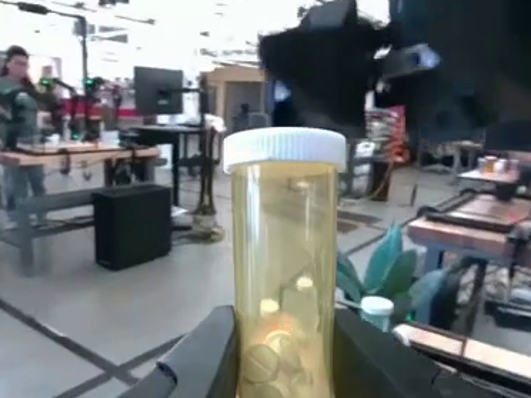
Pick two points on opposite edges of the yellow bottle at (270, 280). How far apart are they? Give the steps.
True size ≈ 2.1 cm
Endpoints: (236, 279), (334, 284)
Size in the image = sqrt((334 - 236)^2 + (284 - 279)^2) = 98 px
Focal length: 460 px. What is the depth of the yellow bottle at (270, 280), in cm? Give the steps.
Depth = focal length * true size / size in the image = 460 * 2.1 / 98 = 9.9 cm
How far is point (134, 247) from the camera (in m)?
3.518
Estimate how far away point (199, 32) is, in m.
5.197
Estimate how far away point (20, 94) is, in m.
3.365
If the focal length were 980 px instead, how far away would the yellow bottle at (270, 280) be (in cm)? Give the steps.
Depth = focal length * true size / size in the image = 980 * 2.1 / 98 = 21.0 cm
